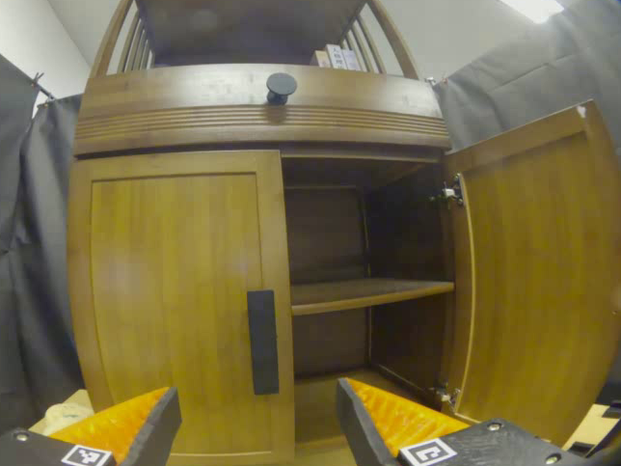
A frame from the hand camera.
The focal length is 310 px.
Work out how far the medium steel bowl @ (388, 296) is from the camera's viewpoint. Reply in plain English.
I can't tell, because I don't see any medium steel bowl.
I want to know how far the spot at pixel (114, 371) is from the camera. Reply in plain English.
Approximately 220 millimeters.
